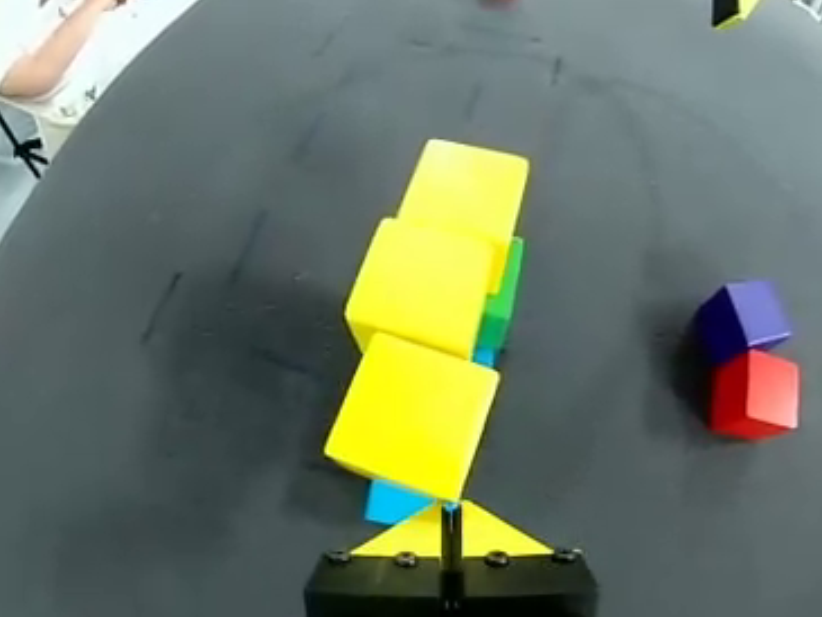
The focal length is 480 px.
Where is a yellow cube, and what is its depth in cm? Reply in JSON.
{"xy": [411, 424], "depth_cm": 10.0}
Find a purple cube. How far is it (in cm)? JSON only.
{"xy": [739, 318], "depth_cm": 17.8}
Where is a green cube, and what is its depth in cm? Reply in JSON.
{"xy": [501, 305], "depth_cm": 14.5}
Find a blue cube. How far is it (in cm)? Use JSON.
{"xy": [395, 503], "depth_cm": 14.7}
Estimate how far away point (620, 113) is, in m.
0.267
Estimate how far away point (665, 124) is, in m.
0.266
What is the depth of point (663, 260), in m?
0.224
